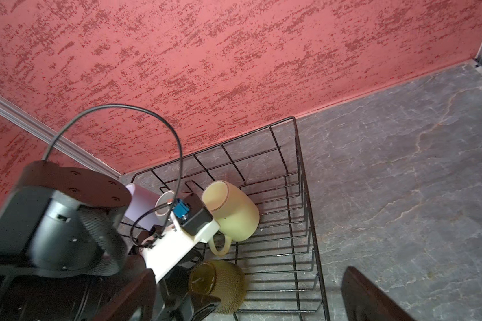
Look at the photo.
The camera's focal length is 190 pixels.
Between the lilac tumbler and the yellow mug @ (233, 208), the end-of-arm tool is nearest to the yellow mug.
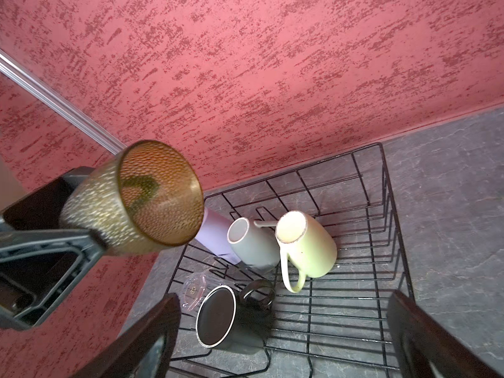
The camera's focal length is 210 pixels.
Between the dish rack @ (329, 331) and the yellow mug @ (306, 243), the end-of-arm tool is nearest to the yellow mug.
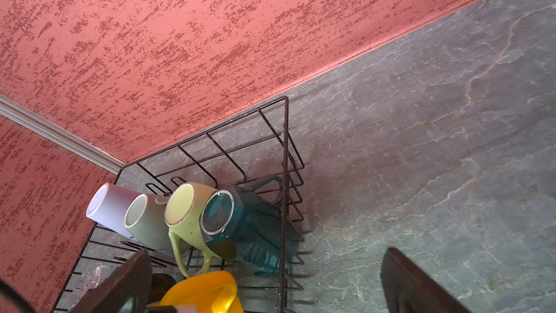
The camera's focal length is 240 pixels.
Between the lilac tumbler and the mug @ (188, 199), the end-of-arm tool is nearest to the mug.
